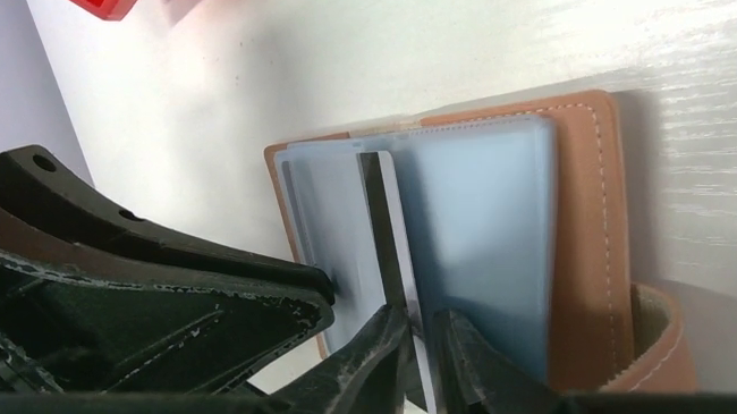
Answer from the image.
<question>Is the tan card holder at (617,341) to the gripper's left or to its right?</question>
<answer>Right.</answer>
